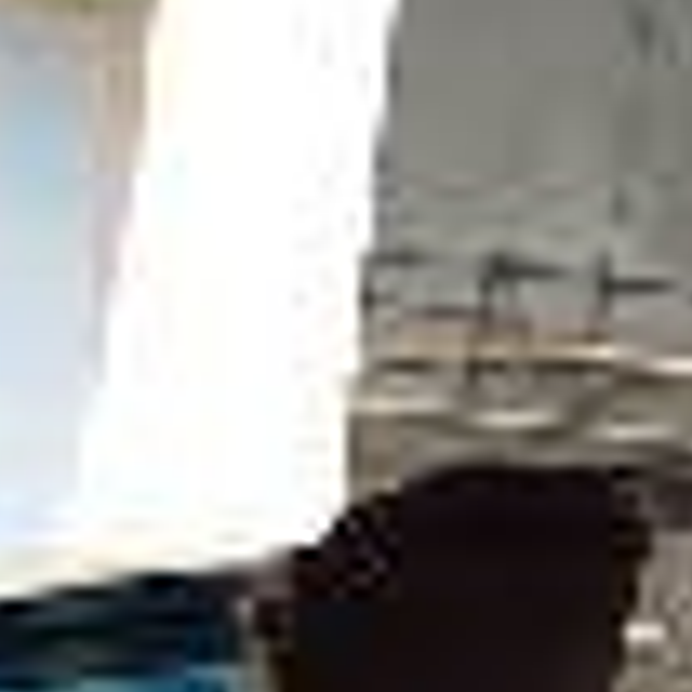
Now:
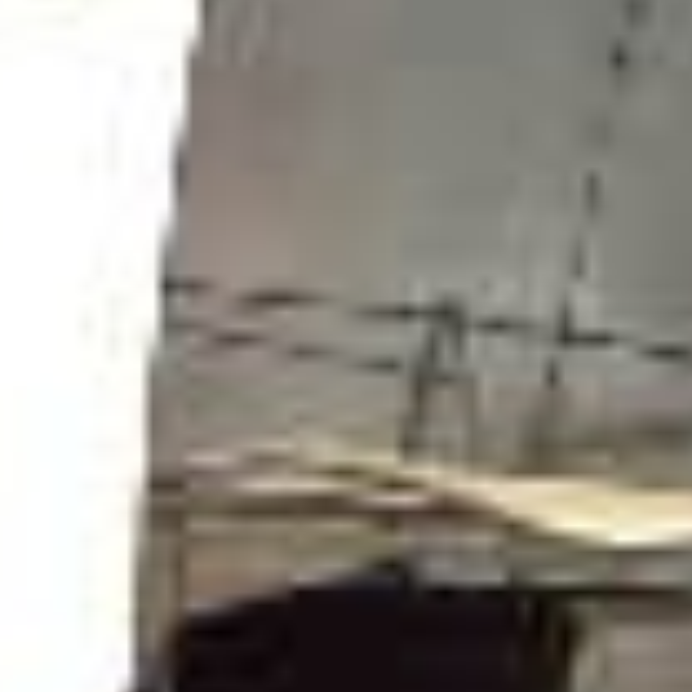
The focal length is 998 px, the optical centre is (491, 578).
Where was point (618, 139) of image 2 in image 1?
[646, 97]
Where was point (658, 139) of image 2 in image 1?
[683, 96]
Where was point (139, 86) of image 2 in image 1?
[358, 36]
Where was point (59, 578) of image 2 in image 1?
[295, 417]
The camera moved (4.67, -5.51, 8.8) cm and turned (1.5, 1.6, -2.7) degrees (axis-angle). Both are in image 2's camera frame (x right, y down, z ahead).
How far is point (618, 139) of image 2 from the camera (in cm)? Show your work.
Match in image 1: (646, 97)
Lens distortion: too large to triangulate
Depth ≈ 116.2 cm
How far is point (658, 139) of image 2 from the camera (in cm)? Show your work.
Match in image 1: (683, 96)
Lens distortion: too large to triangulate
Depth ≈ 119.2 cm
